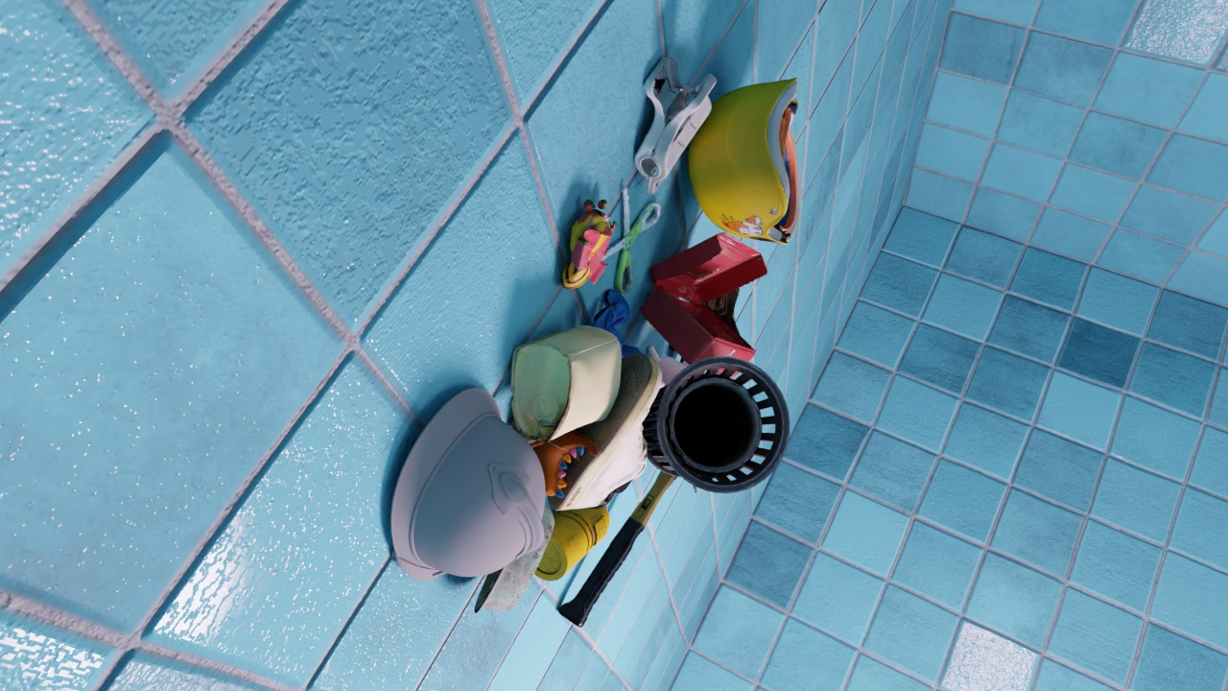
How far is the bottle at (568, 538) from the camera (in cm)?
124.0
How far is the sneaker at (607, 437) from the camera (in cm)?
107.7
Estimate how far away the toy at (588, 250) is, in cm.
95.6
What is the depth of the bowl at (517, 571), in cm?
103.4
